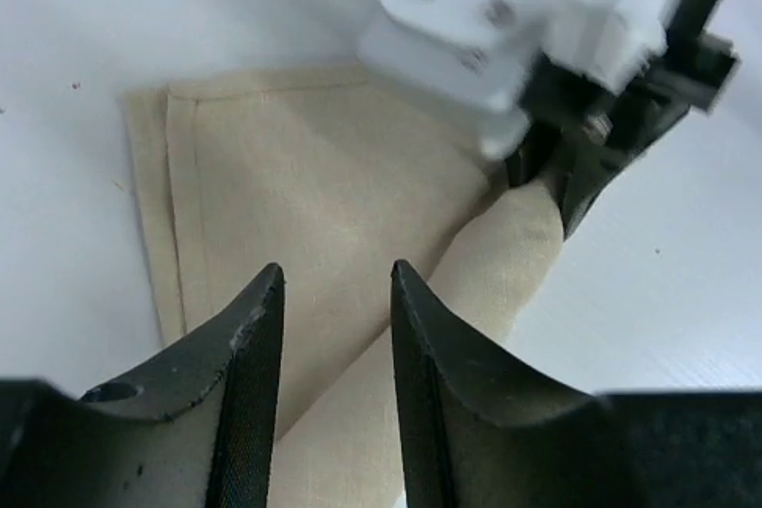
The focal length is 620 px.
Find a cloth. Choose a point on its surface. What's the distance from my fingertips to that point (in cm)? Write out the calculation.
Where the fingertips would meet: pixel (332, 275), depth ≈ 14.9 cm
Cloth: pixel (301, 168), depth ≈ 26.8 cm
Forward = object depth - fingertip depth = 26.8 - 14.9 = 11.9 cm
Right of the fingertips ≈ -1.5 cm
Down from the fingertips ≈ -3.2 cm
Distance = √(forward² + right² + down²) = √(11.9² + (-1.5)² + (-3.2)²) = 12.4 cm
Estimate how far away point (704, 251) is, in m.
0.327
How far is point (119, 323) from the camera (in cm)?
22.9
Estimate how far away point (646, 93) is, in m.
0.172
